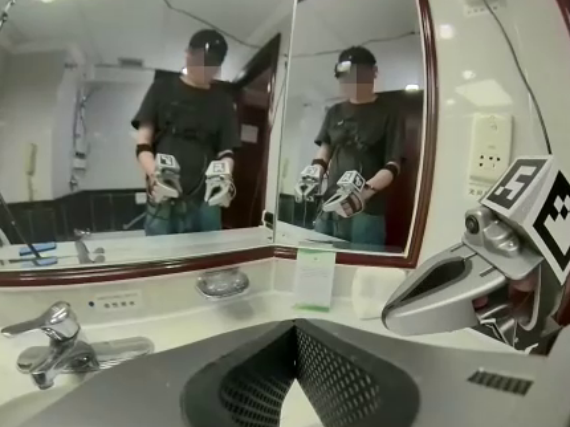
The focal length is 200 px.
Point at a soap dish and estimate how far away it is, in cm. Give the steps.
Pixel: (223, 281)
Edges: (196, 287), (248, 279)
Apparent span = √((248 - 196)² + (287 - 279)²) = 53 px
Real span ≈ 10.8 cm
Distance = focal length × real span / apparent span = 200 × 10.8 / 53 = 40.8 cm
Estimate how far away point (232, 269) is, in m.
0.440
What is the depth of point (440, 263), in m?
0.171
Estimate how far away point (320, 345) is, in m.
0.090
